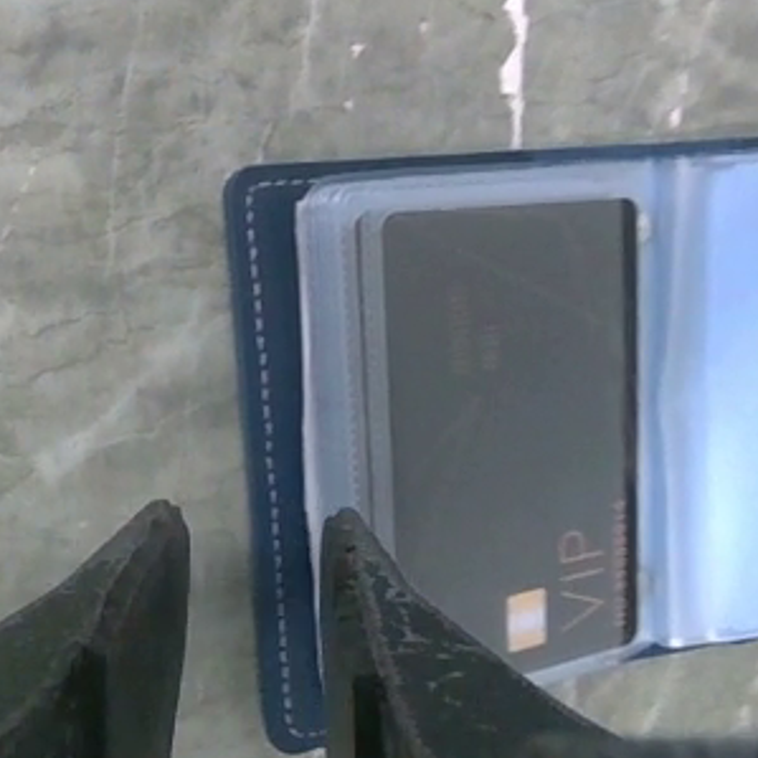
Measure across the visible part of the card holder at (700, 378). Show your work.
True size ≈ 9.7 cm
Endpoints: (683, 144), (719, 639)
Size in the image = √((719 - 683)² + (639 - 144)²) = 496 px
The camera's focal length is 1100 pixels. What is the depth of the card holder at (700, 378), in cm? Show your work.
Depth = focal length · true size / size in the image = 1100 · 9.7 / 496 = 21.5 cm
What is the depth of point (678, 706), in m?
0.234
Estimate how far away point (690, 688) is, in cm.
23.4
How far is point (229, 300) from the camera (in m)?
0.187
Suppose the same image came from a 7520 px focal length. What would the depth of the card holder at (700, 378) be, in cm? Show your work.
Depth = focal length · true size / size in the image = 7520 · 9.7 / 496 = 147.1 cm
